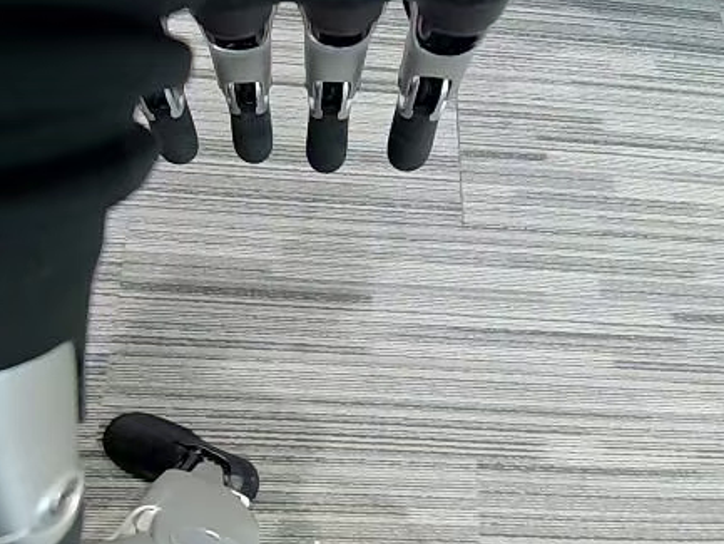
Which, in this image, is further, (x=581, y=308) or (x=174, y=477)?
(x=581, y=308)

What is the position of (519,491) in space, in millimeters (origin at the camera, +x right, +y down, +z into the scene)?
(177, 251, 631)

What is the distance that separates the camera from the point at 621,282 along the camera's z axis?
746 millimetres

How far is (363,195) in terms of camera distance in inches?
28.26

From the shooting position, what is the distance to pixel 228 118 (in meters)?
0.722

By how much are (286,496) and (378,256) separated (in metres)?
0.310

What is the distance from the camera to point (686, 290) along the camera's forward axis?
2.494ft

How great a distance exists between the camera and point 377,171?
734mm

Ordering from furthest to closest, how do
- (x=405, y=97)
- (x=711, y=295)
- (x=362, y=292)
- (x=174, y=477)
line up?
(x=711, y=295) > (x=362, y=292) > (x=174, y=477) > (x=405, y=97)

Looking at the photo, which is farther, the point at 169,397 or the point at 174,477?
the point at 169,397

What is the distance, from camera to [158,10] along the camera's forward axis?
0.061m

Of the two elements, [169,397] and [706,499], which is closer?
[169,397]

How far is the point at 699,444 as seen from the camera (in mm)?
693

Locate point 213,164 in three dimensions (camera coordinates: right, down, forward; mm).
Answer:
(-200, -144, 694)

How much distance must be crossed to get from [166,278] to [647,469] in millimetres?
618

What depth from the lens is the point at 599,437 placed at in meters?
0.672

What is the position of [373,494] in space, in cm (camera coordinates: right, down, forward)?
(1.2, 25.1, 59.8)

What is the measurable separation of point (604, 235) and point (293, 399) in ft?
1.549

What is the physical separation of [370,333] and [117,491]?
1.123ft

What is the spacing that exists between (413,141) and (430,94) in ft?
0.082

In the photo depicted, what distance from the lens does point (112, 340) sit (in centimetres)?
60.0

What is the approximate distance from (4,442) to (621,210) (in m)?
0.828

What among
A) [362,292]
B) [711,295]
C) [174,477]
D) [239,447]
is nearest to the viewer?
[174,477]
